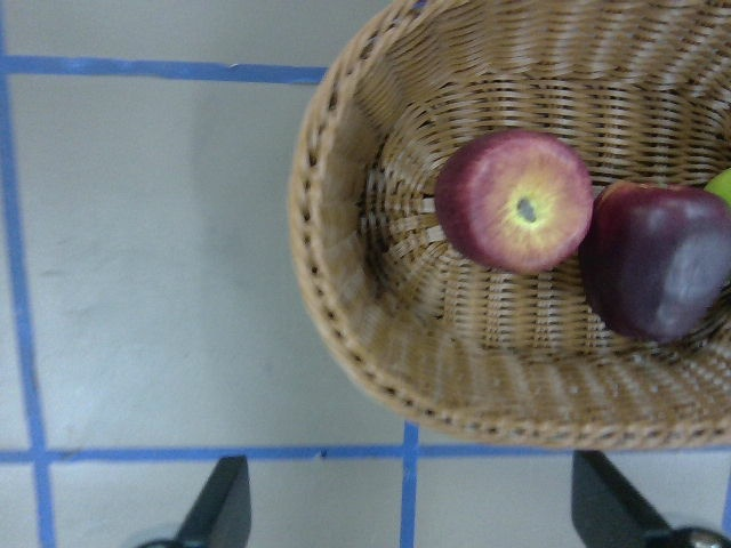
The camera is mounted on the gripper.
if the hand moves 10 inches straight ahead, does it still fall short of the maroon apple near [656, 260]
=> No
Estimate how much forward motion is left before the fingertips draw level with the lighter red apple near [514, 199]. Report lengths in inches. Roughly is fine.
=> 4 inches
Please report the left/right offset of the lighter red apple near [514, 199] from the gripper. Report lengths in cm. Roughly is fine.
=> Right by 6 centimetres
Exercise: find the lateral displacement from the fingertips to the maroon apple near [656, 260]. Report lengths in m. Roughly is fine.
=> Right by 0.13 metres
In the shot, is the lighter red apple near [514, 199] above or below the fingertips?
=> Above
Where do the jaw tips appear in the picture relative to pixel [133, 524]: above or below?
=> Above
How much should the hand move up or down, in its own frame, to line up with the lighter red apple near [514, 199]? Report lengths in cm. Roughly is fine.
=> Up by 8 centimetres
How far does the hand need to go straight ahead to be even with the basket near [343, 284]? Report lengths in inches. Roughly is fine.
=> 5 inches
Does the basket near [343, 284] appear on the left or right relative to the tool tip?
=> Left
